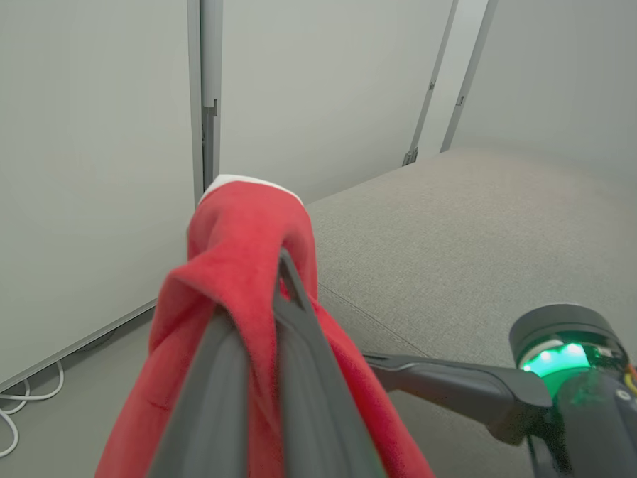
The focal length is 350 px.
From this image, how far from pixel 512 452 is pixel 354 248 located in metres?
0.300

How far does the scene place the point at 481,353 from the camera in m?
0.412

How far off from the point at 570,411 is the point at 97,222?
2.174 feet

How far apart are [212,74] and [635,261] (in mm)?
820

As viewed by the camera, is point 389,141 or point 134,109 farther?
point 389,141

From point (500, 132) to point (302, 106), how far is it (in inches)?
33.23

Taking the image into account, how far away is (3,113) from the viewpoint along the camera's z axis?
15.68 inches

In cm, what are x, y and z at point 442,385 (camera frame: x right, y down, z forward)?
(4.5, 5.3, 13.3)

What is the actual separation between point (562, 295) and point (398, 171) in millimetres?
494

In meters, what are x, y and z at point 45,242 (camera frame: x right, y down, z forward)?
(-0.447, 0.006, 0.509)

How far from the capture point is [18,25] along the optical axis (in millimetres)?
375

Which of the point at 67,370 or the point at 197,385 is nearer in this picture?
the point at 197,385

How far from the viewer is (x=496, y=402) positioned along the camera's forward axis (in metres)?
0.129

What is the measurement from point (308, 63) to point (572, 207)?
2.165ft

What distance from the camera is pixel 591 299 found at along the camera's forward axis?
50.7 centimetres

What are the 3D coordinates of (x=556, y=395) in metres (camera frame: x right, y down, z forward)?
(0.083, 0.055, 0.130)

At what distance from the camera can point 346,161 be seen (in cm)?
121.5

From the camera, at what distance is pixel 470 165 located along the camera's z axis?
96.3 cm

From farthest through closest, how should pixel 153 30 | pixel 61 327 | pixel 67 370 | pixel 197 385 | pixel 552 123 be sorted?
pixel 552 123 → pixel 67 370 → pixel 61 327 → pixel 153 30 → pixel 197 385

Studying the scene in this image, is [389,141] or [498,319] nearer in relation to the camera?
[498,319]

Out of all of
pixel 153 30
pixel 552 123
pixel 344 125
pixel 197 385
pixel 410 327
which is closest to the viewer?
pixel 197 385

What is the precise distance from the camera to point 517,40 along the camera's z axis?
1211mm

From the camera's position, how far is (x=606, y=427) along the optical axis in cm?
10.8
